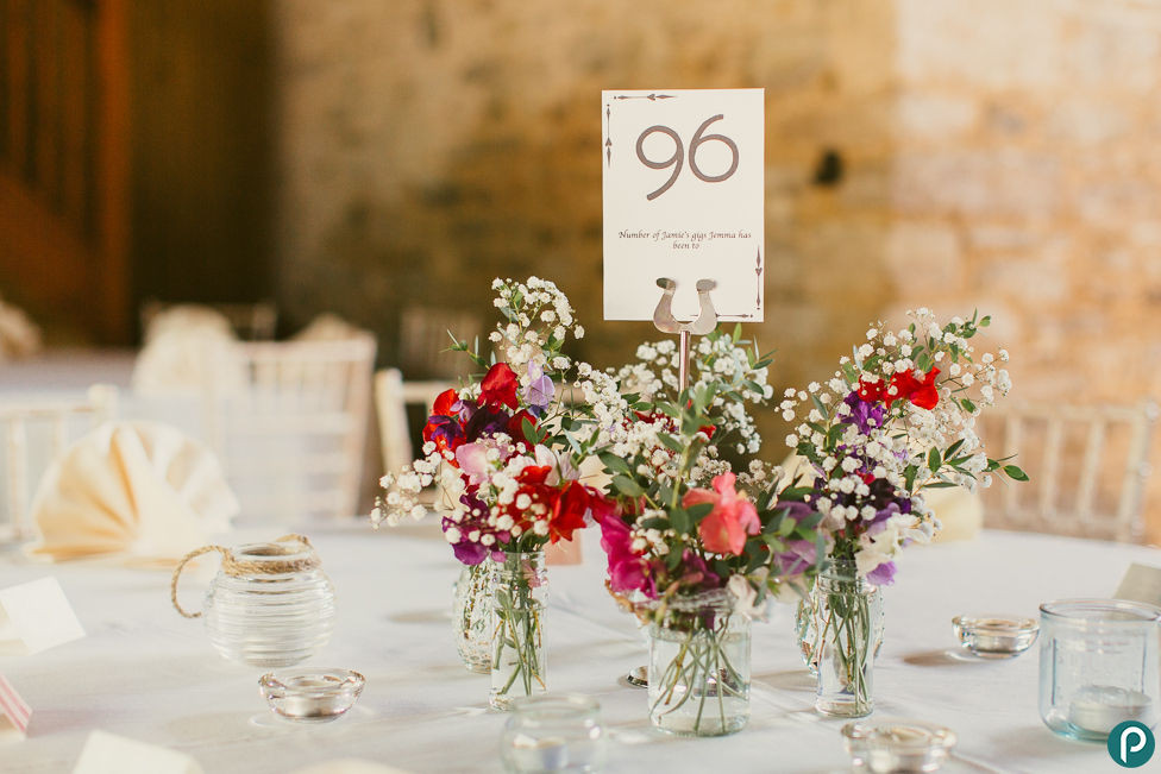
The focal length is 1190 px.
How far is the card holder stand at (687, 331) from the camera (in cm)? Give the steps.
Endpoints: (710, 279), (680, 391)
True size ≈ 10.8 cm
Size in the image = √((710 − 680)² + (391 − 279)²) = 116 px
Distance from the camera = focal length × true size / size in the image = 1190 × 10.8 / 116 = 110.8 cm
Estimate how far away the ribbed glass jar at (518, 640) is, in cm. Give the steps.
Endpoints: (512, 553), (510, 708)
True size ≈ 13.3 cm
Size in the image = √((512 − 510)² + (708 − 553)²) = 155 px
Distance from the camera = focal length × true size / size in the image = 1190 × 13.3 / 155 = 102.1 cm
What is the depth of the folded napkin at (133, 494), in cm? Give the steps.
Endpoints: (33, 503), (238, 503)
True size ≈ 28.7 cm
Size in the image = 238 − 33 = 205 px
Distance from the camera = focal length × true size / size in the image = 1190 × 28.7 / 205 = 166.6 cm
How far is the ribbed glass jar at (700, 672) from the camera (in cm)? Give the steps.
Endpoints: (701, 593), (701, 736)
True size ≈ 11.5 cm
Size in the image = 736 − 593 = 143 px
Distance from the camera = focal length × true size / size in the image = 1190 × 11.5 / 143 = 95.7 cm
